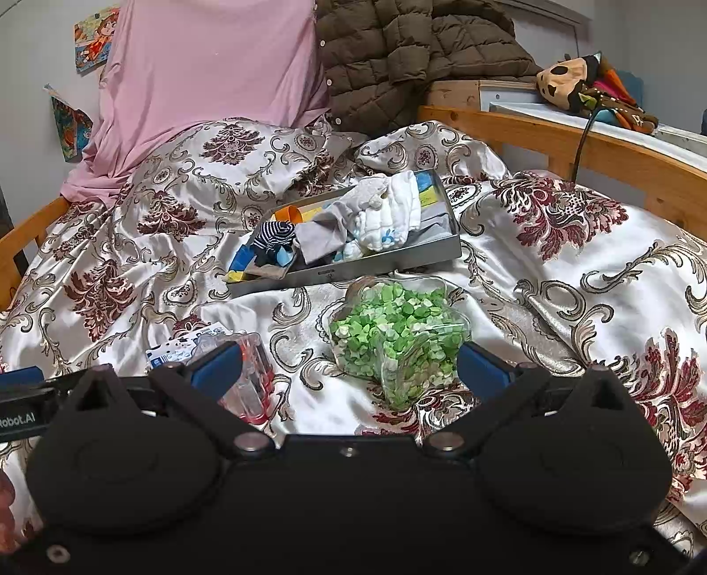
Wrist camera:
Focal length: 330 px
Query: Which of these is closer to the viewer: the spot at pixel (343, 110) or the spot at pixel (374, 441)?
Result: spot at pixel (374, 441)
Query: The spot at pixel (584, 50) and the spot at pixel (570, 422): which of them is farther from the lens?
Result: spot at pixel (584, 50)
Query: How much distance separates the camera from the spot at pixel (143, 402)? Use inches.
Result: 3.1
